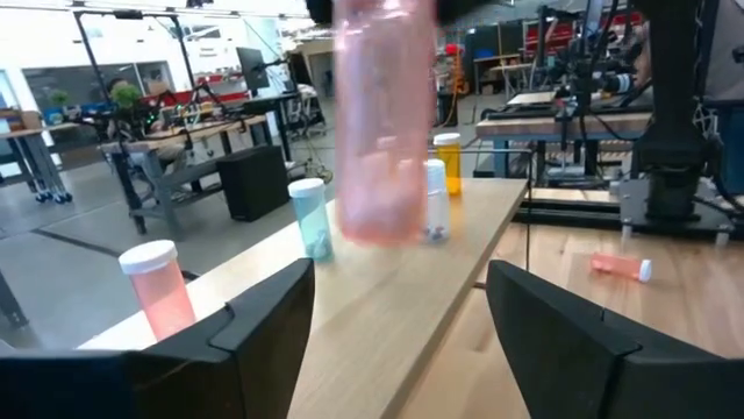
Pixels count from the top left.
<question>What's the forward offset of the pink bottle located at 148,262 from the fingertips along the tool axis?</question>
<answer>0.075 metres.</answer>
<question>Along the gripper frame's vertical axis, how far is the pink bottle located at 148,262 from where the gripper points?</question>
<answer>Down: 0.034 metres.</answer>
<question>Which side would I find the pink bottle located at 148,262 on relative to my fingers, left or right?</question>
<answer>Left.</answer>
